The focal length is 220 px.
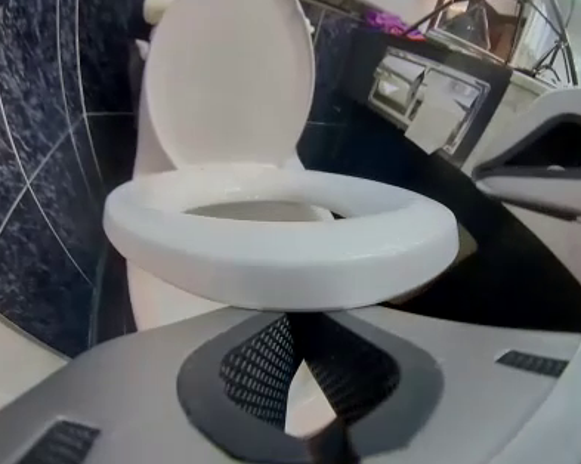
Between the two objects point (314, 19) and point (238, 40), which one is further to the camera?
point (314, 19)

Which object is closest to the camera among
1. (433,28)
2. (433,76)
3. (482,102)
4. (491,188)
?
(491,188)

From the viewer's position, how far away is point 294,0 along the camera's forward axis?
29.9 cm

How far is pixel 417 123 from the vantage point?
0.437 metres

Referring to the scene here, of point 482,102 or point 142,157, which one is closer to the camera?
point 482,102

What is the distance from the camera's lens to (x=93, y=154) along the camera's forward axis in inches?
22.69

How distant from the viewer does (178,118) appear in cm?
38.3

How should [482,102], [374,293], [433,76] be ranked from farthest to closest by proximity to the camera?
1. [433,76]
2. [482,102]
3. [374,293]

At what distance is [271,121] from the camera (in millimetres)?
462

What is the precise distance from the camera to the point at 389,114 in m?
0.509

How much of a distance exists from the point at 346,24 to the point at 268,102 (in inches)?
17.60

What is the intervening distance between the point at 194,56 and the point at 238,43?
0.093 m

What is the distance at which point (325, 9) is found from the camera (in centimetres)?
45.5

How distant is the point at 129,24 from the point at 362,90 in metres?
0.700

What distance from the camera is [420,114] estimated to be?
425 mm

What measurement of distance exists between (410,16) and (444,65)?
1.560 feet

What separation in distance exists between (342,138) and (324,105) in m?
0.190

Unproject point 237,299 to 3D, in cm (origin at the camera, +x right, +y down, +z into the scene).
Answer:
(-2.2, 2.9, 9.5)

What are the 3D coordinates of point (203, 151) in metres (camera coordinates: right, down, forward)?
(-0.191, -0.168, 0.443)

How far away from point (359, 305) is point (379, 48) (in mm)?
697

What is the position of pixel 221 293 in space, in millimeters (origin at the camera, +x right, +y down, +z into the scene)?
(-30, 27, 97)

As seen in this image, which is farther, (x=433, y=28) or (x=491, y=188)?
(x=433, y=28)

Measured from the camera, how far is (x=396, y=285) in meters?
0.095
